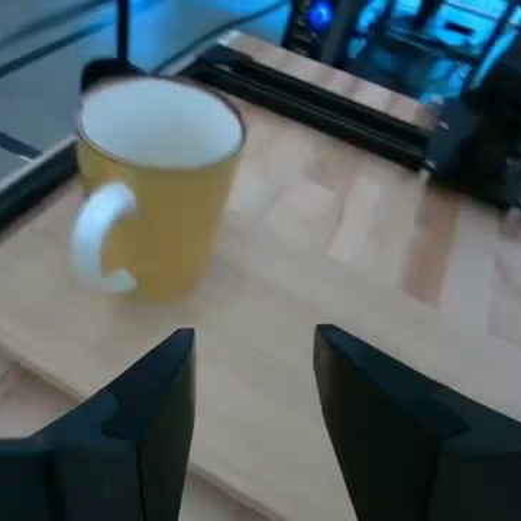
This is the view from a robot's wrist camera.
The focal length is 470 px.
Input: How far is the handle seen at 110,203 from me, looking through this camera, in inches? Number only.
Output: 8.8
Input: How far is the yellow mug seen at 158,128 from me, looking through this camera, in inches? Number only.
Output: 10.5
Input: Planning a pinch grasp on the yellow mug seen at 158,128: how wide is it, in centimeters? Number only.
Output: 7.8
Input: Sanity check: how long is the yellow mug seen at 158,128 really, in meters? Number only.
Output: 0.132
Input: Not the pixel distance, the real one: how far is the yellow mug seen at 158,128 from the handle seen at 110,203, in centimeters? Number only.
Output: 6.8
